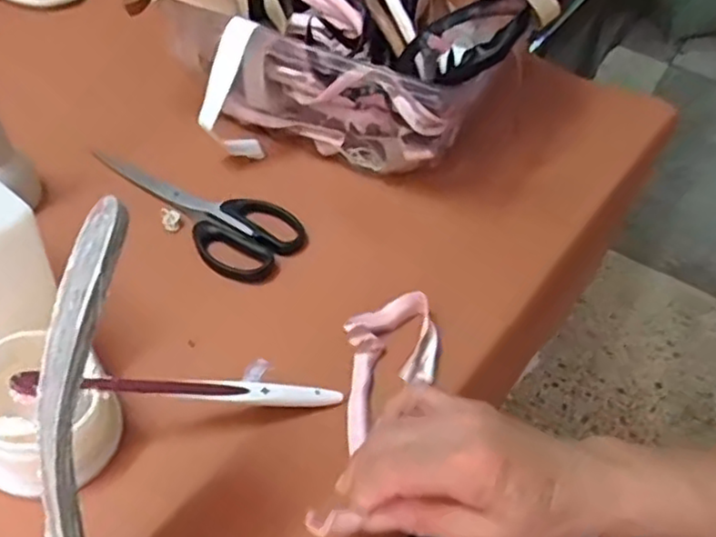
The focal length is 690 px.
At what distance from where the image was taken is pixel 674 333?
1554 millimetres

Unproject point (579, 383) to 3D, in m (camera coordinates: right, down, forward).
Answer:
(0.451, 0.239, 1.445)

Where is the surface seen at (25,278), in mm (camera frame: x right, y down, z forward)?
(-182, 5, 363)

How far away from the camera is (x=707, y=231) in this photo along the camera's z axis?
172.6 cm

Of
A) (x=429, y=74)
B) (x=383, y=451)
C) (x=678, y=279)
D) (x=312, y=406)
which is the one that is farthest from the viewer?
(x=678, y=279)

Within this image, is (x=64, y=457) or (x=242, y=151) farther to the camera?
(x=242, y=151)

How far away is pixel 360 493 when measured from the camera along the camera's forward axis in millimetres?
319

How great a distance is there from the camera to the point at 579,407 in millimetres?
1406

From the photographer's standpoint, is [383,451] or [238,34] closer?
[383,451]

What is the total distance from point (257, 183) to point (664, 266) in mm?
1375

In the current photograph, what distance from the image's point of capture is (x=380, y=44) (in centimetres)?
54.5

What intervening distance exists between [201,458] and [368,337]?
0.13 metres

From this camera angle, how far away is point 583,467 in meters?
0.33

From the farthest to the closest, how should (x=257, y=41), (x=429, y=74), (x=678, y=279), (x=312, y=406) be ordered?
(x=678, y=279) > (x=257, y=41) > (x=429, y=74) > (x=312, y=406)

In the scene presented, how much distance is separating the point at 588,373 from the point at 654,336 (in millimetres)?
197

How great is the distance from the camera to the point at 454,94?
19.57 inches

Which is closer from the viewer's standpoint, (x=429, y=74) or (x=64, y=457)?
(x=64, y=457)

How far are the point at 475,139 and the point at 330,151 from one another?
12.3cm

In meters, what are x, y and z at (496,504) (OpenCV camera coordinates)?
(0.062, 0.106, 0.309)

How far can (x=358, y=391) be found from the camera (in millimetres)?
426

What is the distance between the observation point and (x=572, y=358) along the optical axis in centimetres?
148.3

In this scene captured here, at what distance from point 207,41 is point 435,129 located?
0.21 metres

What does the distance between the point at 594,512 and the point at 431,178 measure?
33.6 cm
